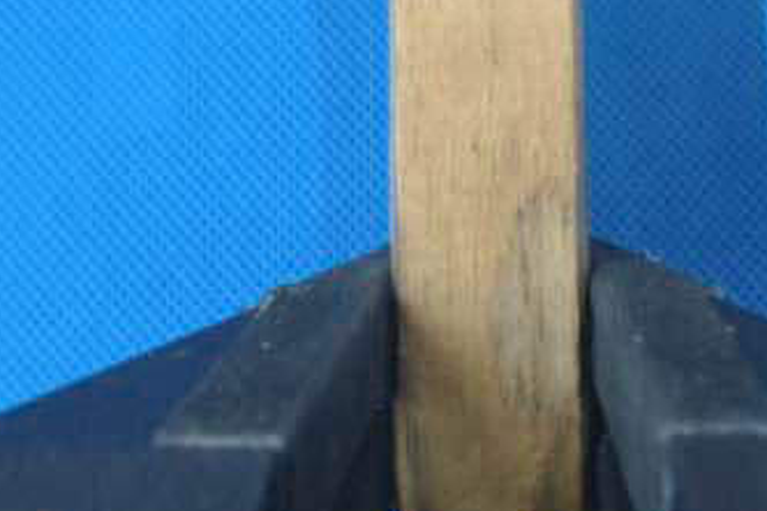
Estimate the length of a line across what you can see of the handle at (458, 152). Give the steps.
Real span ≈ 1.7 cm
Endpoints: (391, 154), (581, 150)
Apparent span = √((581 − 391)² + (154 − 150)²) = 190 px
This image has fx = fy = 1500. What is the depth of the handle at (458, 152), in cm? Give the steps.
Distance from the camera = focal length × real span ÷ apparent span = 1500 × 1.7 ÷ 190 = 13.4 cm
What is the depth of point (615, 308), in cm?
11.9
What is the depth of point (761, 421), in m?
0.088
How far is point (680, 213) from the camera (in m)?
0.174
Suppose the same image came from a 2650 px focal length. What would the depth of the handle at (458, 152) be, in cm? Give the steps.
Distance from the camera = focal length × real span ÷ apparent span = 2650 × 1.7 ÷ 190 = 23.7 cm
